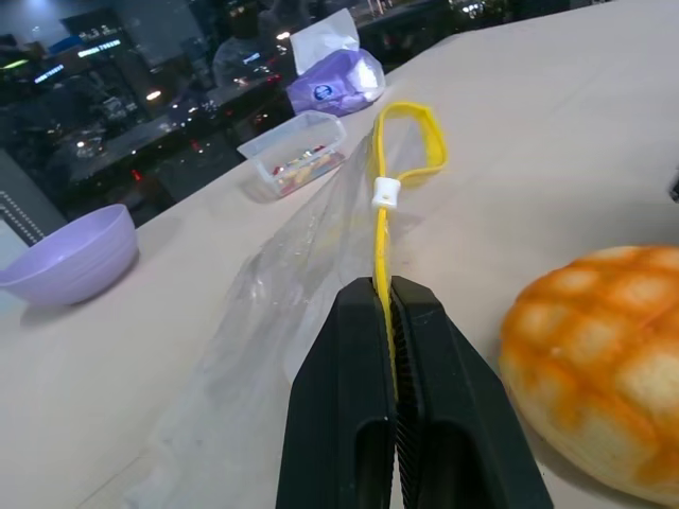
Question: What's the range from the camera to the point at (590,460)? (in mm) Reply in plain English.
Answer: Seen from the camera, the point at (590,460) lies at a depth of 118 millimeters.

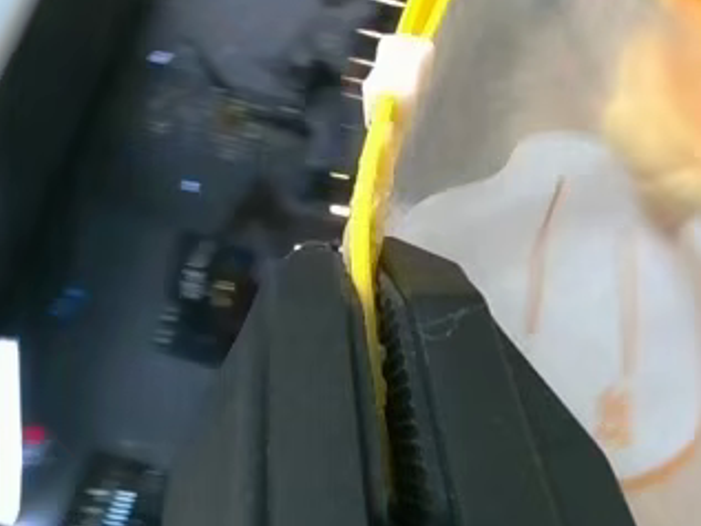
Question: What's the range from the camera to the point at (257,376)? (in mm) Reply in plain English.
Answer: Seen from the camera, the point at (257,376) lies at a depth of 71 millimeters.

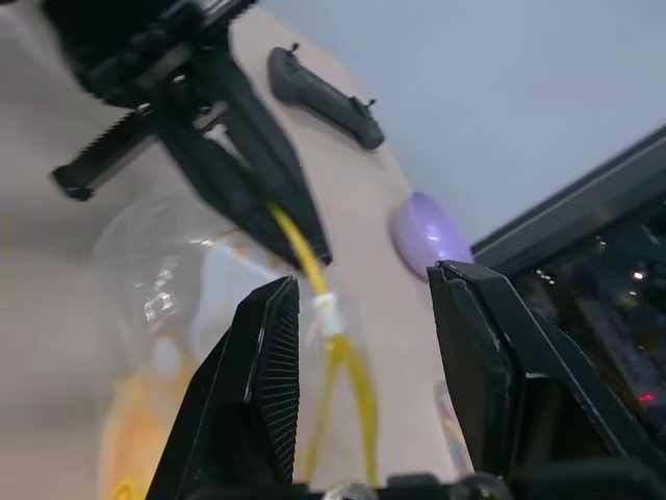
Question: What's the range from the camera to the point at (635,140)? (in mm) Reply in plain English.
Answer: Seen from the camera, the point at (635,140) lies at a depth of 622 millimeters.

